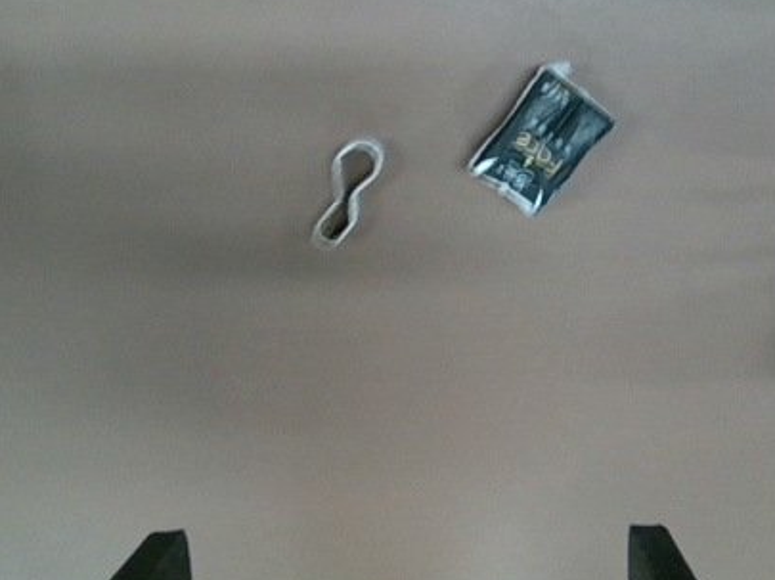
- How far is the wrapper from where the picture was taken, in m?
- 0.433 m
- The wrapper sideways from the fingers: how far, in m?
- 0.061 m right
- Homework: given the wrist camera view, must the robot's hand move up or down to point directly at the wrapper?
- up
